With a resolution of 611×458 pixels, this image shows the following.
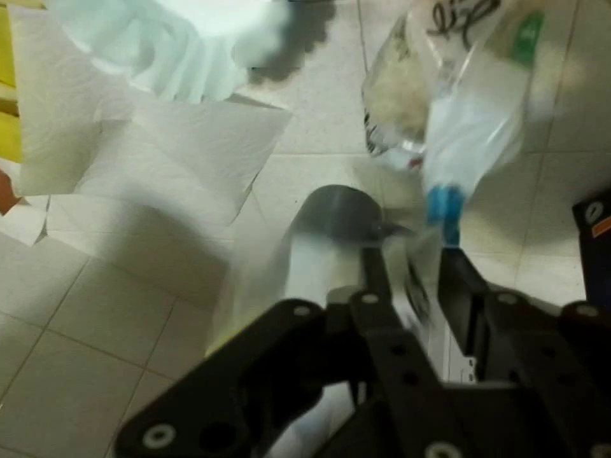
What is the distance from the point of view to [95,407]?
485 mm

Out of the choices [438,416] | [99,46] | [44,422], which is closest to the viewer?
[438,416]

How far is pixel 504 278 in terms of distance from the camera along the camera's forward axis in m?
0.380

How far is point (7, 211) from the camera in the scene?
18.47 inches

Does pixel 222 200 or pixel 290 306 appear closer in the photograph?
pixel 290 306

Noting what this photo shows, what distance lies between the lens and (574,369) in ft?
0.295

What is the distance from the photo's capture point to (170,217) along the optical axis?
0.447 metres

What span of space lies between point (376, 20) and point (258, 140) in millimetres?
118

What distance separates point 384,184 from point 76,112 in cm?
22.2

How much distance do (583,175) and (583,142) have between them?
26 millimetres

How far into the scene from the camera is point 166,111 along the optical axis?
1.078 ft

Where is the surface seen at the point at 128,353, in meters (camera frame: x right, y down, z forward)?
(-0.196, 0.139, 0.525)

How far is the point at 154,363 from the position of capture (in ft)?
1.752

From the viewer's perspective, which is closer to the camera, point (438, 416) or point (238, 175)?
point (438, 416)

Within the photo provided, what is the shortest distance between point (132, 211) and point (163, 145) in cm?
12.5

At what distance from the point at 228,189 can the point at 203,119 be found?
7.1 centimetres

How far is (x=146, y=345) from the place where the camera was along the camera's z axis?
1.766 ft

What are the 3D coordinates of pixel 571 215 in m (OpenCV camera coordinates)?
(0.182, -0.009, 0.312)

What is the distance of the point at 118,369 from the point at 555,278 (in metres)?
0.442

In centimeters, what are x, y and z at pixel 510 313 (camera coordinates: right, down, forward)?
(5.3, 2.2, 11.9)

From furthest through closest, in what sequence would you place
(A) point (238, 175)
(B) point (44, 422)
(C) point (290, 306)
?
(B) point (44, 422) → (A) point (238, 175) → (C) point (290, 306)

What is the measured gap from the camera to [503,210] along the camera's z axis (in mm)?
322
